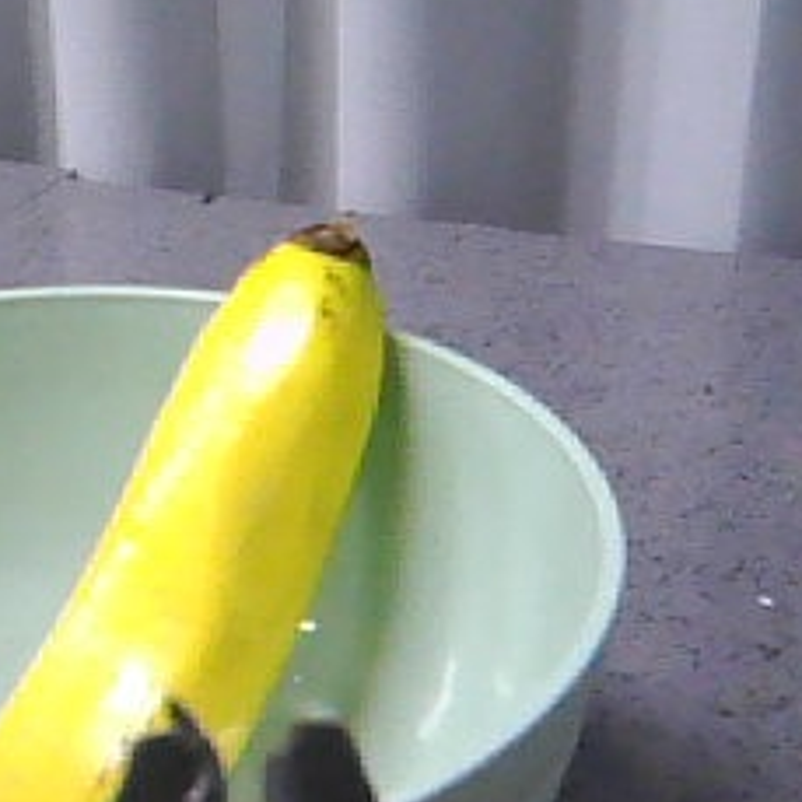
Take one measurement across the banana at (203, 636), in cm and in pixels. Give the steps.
Actual span ≈ 4.2 cm
Edges: (88, 558), (273, 684)
Span in pixels = √((273 - 88)² + (684 - 558)²) = 224 px
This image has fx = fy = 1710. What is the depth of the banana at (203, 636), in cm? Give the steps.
Depth = focal length × actual span / span in pixels = 1710 × 4.2 / 224 = 32.1 cm
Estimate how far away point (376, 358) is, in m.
0.338
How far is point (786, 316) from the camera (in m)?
0.595
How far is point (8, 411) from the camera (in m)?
0.374
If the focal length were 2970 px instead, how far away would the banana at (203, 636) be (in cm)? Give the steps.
Depth = focal length × actual span / span in pixels = 2970 × 4.2 / 224 = 55.7 cm
